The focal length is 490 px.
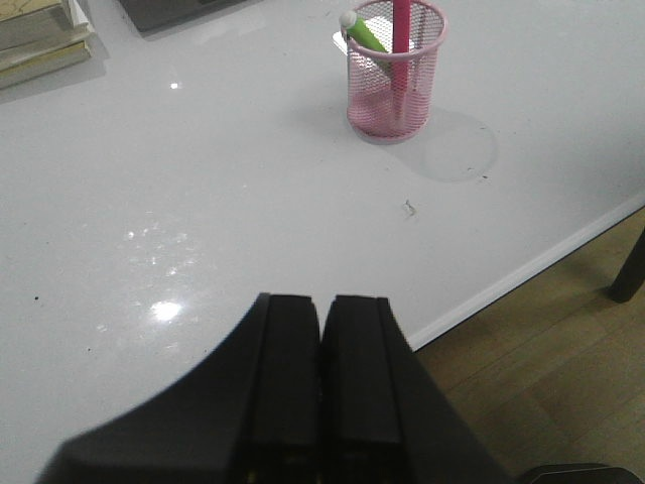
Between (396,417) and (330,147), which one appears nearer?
(396,417)

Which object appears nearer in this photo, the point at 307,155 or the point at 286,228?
the point at 286,228

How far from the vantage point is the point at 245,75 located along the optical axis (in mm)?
547

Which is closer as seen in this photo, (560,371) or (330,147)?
(330,147)

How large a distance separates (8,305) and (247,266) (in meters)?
0.19

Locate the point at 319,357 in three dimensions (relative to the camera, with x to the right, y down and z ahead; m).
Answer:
(-0.001, 0.026, 0.093)

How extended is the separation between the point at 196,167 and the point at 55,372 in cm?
20.7

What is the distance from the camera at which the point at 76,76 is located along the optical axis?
565 mm

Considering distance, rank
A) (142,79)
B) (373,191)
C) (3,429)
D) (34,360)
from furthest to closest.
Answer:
(142,79) → (373,191) → (34,360) → (3,429)

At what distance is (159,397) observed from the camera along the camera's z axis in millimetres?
74

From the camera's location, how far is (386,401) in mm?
78

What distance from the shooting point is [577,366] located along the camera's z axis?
1092mm

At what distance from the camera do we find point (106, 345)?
36.9cm

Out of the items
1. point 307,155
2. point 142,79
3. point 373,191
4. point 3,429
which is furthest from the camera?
point 142,79

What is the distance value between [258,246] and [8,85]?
1.226ft

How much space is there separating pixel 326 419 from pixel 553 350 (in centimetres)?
118.8

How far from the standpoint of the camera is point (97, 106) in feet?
1.74

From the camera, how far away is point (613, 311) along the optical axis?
45.71 inches

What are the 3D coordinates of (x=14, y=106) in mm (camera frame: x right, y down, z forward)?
(-334, -122, 539)

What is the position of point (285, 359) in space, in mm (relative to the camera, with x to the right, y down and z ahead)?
(-7, 25, 90)

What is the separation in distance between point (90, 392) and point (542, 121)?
0.45 metres

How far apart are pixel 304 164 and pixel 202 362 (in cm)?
38.5

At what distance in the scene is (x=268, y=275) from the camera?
1.296 feet
